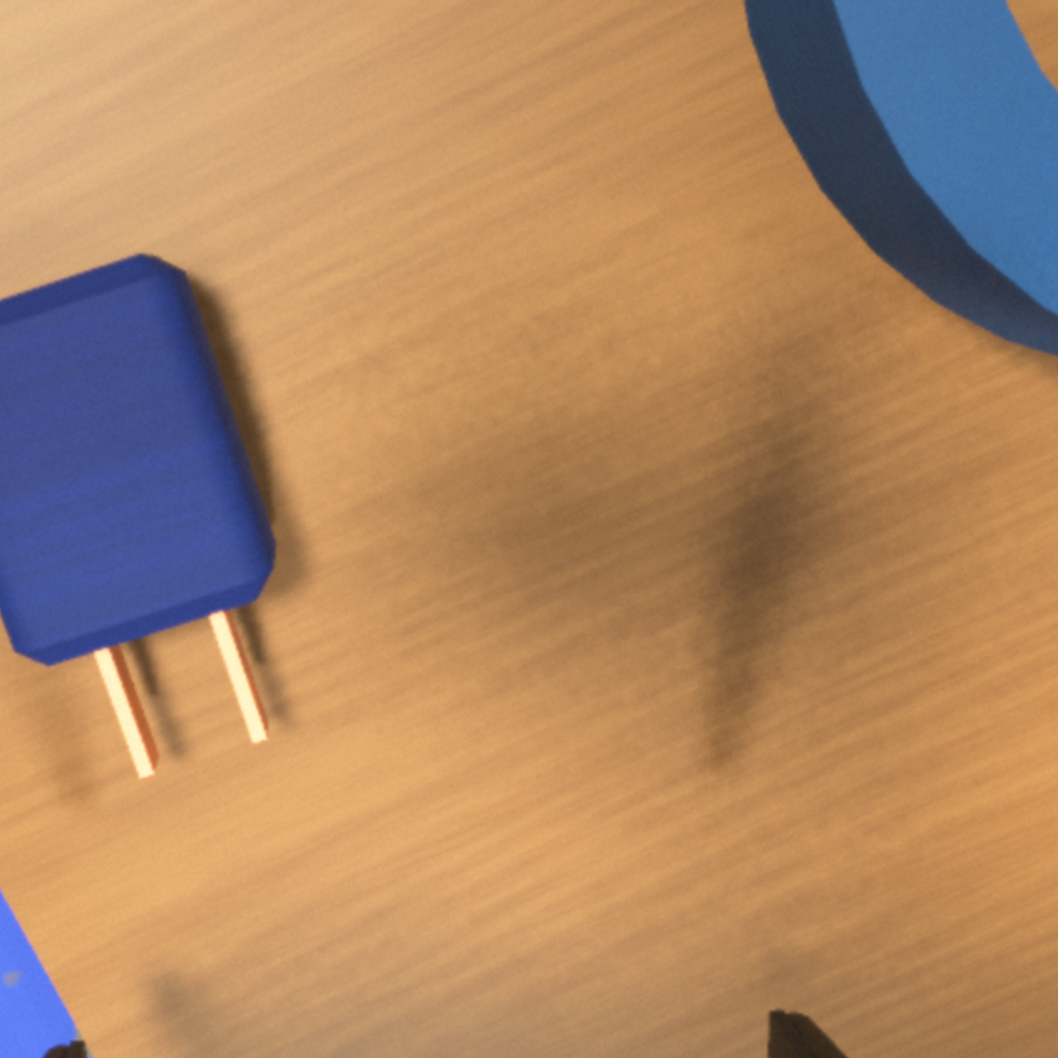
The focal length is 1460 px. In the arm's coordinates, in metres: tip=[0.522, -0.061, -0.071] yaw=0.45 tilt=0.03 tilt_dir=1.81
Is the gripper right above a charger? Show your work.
Charger: at (100, 470)
Where the gripper would land: (408, 926)
Offset right in the picture ≈ -0.030 m
Offset up in the picture ≈ 0.059 m
Picture right, in the arm's axes = (cos(yaw), sin(yaw)) = (cos(0.45), sin(0.45)) = (0.900, 0.435)
Picture up, in the arm's axes = (-sin(yaw), cos(yaw)) = (-0.435, 0.900)
Move = offset right * picture right + offset up * picture up = -0.030 * (0.900, 0.435) + 0.059 * (-0.435, 0.900) = (-0.053, 0.040) m
Target = tip + move = (0.522, -0.061) + (-0.053, 0.040) = (0.469, -0.021) m
Distance to move = sqrt((-0.053)^2 + 0.040^2) = 0.066 m
Lined up (within 0.02 m)? 0.066 >= 0.02, so no
